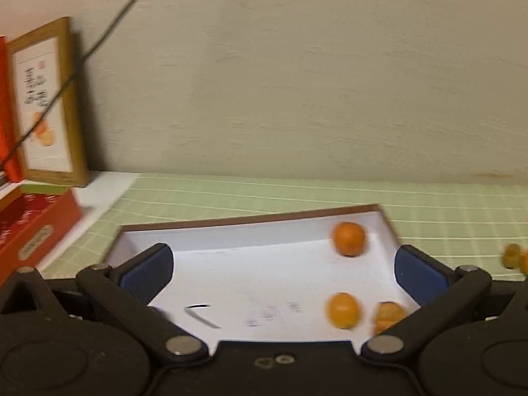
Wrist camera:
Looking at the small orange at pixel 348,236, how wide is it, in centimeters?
About 3.9 cm across.

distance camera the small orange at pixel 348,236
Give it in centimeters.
Its depth is about 37.5 cm.

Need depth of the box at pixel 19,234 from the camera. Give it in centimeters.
Maybe 36.5 cm.

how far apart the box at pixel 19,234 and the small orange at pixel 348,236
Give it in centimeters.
Around 44.5 cm.

